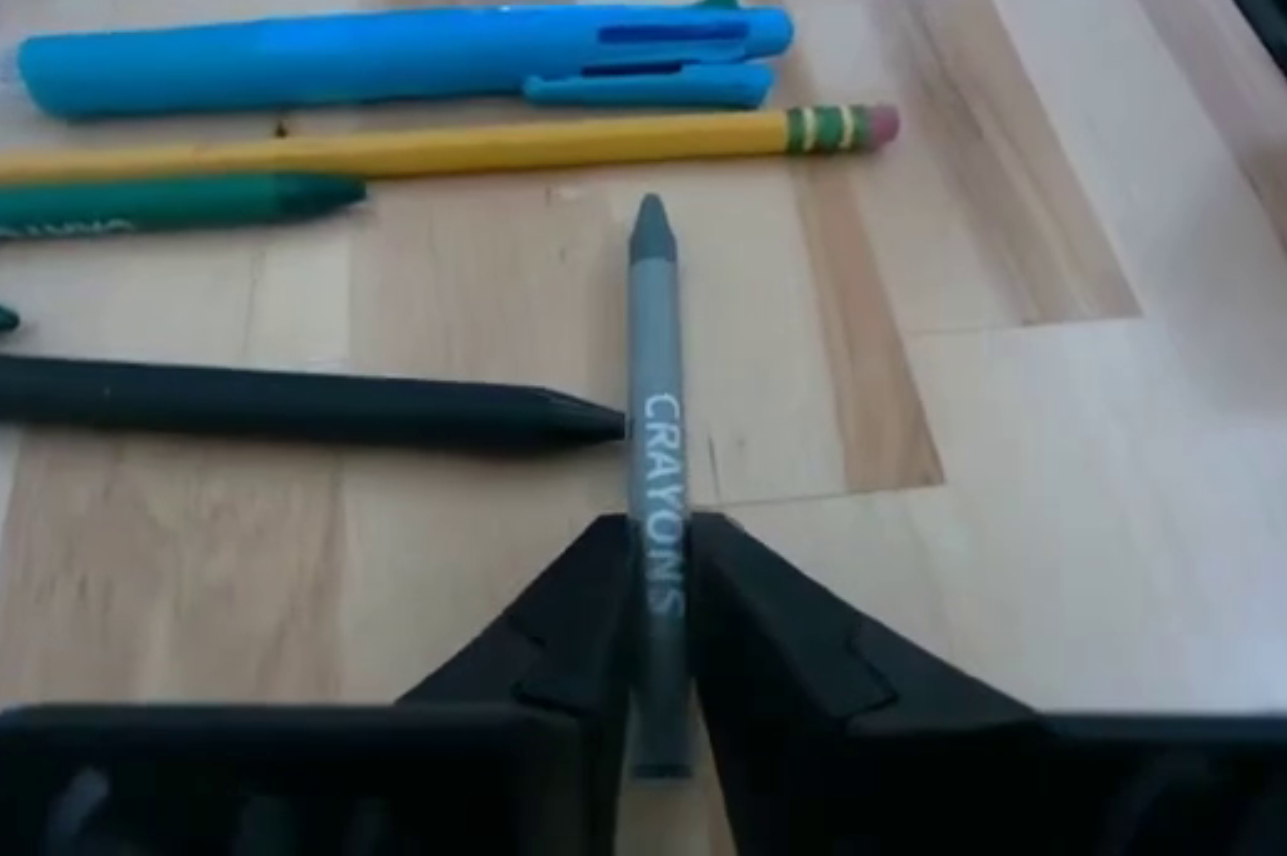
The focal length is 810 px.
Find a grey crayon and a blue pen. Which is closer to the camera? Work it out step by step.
Grey crayon: at (660, 516), depth ≈ 9.7 cm
Blue pen: at (588, 55), depth ≈ 12.4 cm
Depths: 9.7 < 12.4
Closer to the camera: grey crayon
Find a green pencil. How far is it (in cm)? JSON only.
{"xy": [212, 200], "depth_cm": 11.3}
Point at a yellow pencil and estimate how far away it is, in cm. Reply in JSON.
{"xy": [815, 130], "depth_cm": 12.3}
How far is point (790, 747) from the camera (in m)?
0.066
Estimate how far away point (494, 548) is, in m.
0.098
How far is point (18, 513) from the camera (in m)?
0.096
